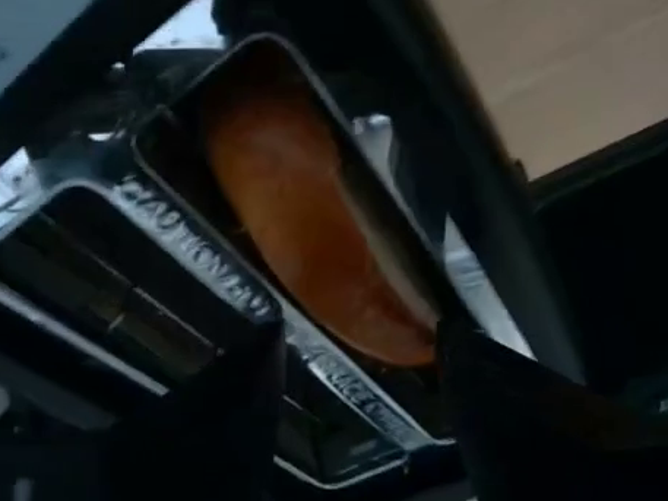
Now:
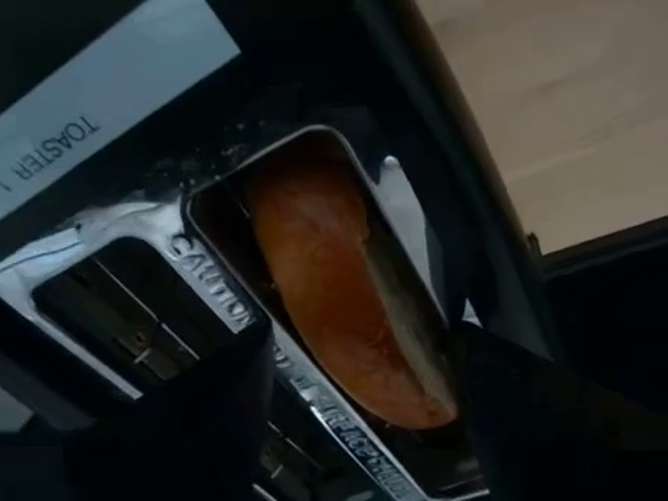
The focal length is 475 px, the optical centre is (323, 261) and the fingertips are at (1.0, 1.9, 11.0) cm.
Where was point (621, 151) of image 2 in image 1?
[603, 57]
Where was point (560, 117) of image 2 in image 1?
[537, 25]
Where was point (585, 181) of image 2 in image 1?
[570, 95]
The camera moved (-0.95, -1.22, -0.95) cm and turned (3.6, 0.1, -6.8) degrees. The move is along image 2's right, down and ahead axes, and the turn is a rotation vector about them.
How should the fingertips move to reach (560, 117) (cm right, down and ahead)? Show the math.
Match in image 1: (537, 25)
Lens distortion: small
With the camera's turn undone = (537, 25) rotated by (-3.6, -0.1, 6.8) degrees = (554, 87)
Disparity in y = 87 - 117 = -30 px
Pixels from centre = 87 - 261 = -174 px
Depth = (focal length × move down - pixels from centre × move ahead) / disparity = (475 × (-1.22) - (-174) × (-0.95)) / (-30) = (-579.5 - 165.3) / (-30) = -744.8 / (-30) = 24.8 cm
Right of the camera ≈ 12.5 cm
Down from the camera ≈ -7.6 cm
Offset = (right, down, depth) - fingertips = (12.5, -7.6, 24.8) - (1.0, 1.9, 11.0) = (11.5, -9.5, 13.8) cm
Would the fingertips close on that exact spot? no
